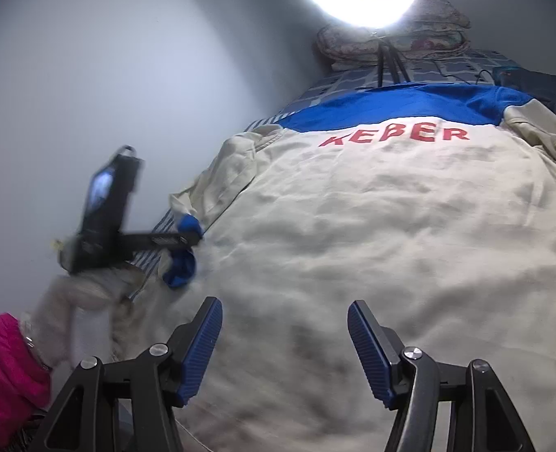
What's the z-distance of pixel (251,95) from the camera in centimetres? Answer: 81.0 cm
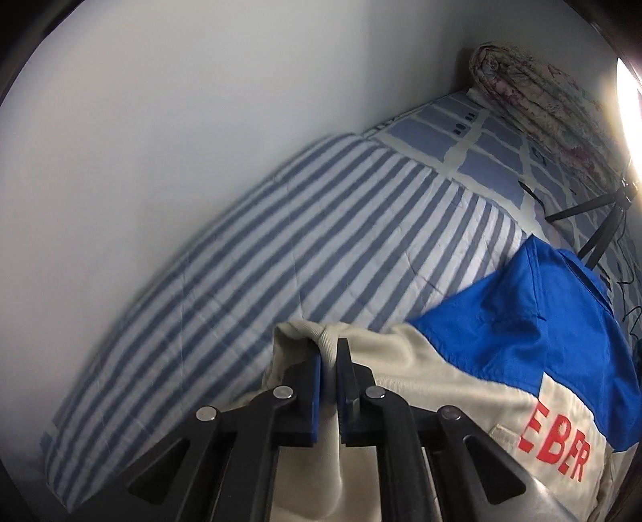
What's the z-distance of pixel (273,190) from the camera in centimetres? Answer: 28.2 cm
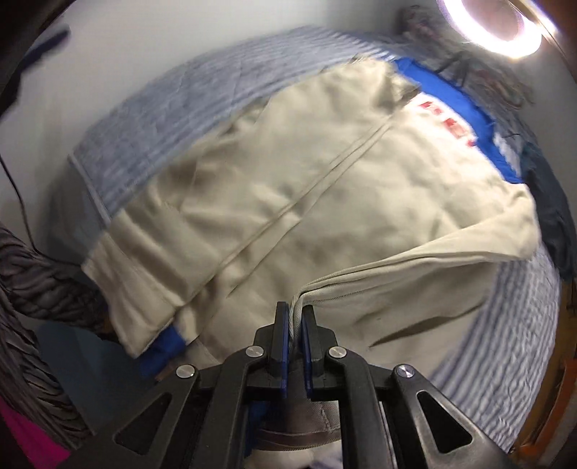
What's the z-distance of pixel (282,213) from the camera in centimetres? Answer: 18.9 cm
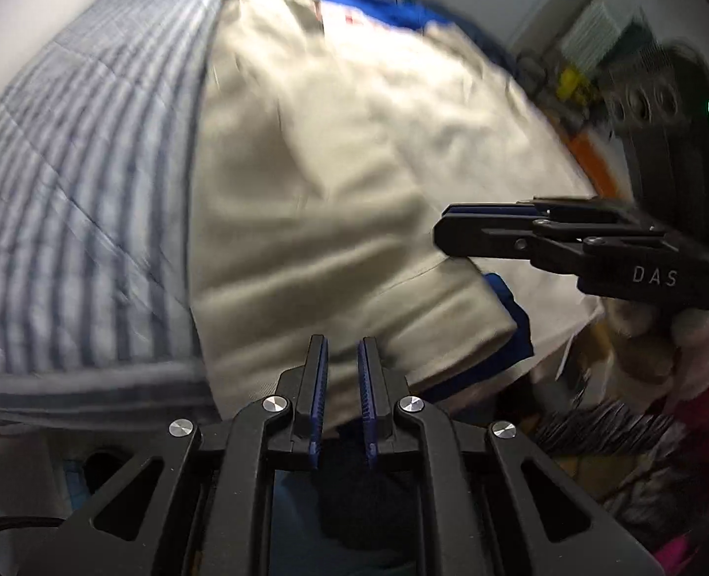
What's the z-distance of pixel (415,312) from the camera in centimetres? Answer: 13.6 cm
